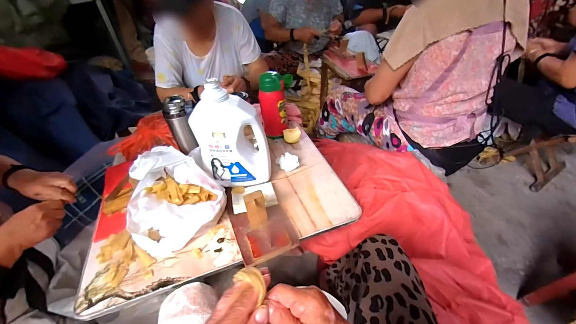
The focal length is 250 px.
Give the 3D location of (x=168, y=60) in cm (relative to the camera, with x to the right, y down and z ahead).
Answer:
(-48.1, -40.7, 101.7)

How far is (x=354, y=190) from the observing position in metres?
0.806

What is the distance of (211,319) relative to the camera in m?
0.246

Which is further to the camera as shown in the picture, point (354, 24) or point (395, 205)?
point (354, 24)

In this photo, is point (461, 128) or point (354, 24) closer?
point (461, 128)

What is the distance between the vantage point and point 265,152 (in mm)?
610

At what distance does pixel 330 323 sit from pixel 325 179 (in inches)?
17.02

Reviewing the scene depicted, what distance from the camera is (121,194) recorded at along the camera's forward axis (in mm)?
645

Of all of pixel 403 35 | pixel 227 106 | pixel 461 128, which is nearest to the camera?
pixel 227 106

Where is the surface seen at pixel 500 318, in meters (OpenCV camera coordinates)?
(0.432, 0.317, 0.513)

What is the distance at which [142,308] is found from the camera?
2.326 feet

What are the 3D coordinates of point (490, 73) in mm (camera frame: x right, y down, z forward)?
(615, -270, 769)

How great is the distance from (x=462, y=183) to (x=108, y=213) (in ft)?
4.698

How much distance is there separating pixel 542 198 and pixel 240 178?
1.326m

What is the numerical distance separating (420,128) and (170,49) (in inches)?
38.67

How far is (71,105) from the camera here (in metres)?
1.355

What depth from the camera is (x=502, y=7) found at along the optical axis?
70.2 cm

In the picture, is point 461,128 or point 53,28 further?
point 53,28

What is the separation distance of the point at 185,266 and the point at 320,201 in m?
0.323

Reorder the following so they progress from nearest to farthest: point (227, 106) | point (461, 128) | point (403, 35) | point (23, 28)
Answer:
1. point (227, 106)
2. point (403, 35)
3. point (461, 128)
4. point (23, 28)

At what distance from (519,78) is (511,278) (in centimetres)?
87.7

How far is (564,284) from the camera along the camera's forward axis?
75.0 cm

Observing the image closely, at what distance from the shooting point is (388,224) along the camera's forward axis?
77.0cm
